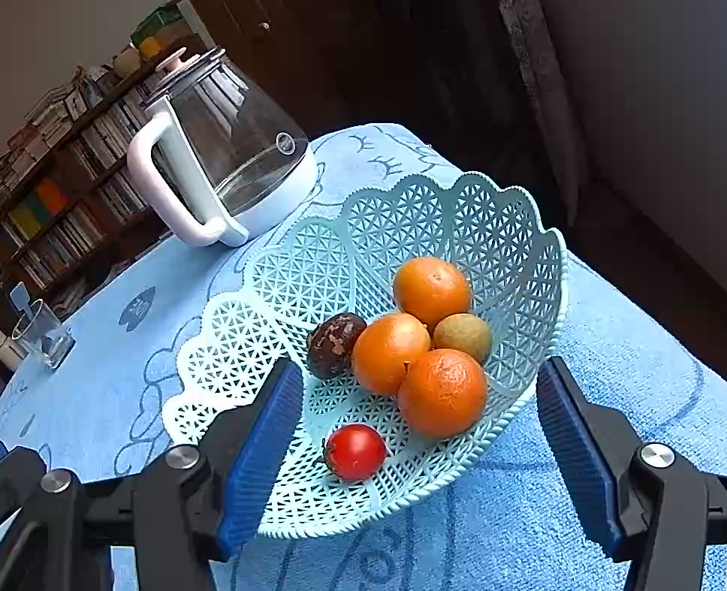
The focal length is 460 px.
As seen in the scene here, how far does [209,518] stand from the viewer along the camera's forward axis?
7.1 cm

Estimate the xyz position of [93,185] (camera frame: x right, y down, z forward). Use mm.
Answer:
(-1283, -476, 1859)

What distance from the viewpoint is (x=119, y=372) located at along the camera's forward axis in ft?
1.35

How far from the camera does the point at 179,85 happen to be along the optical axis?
15.35 inches

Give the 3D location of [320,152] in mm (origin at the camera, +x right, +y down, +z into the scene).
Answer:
(-54, -171, 537)

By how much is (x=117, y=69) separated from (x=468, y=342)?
1.97 metres

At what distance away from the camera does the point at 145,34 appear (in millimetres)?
1509

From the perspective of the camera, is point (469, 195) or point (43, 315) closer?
point (469, 195)

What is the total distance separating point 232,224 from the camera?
45.0 centimetres

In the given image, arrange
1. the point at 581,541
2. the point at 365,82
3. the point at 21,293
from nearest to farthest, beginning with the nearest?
the point at 581,541 → the point at 21,293 → the point at 365,82

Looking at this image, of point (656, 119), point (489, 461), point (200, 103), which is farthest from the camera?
point (656, 119)

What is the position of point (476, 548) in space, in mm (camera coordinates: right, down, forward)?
(40, 97, 153)

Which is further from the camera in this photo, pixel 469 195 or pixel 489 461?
pixel 469 195

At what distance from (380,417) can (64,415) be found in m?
0.39

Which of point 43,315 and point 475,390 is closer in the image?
point 475,390

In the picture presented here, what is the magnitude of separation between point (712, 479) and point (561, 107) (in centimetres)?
117.3

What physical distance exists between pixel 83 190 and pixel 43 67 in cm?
65.0

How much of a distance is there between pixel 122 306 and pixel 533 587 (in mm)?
559

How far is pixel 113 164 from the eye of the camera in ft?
6.01

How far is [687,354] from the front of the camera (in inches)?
6.41

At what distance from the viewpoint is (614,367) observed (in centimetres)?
17.2

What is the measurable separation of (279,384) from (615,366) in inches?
5.51

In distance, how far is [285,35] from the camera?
5.647 feet
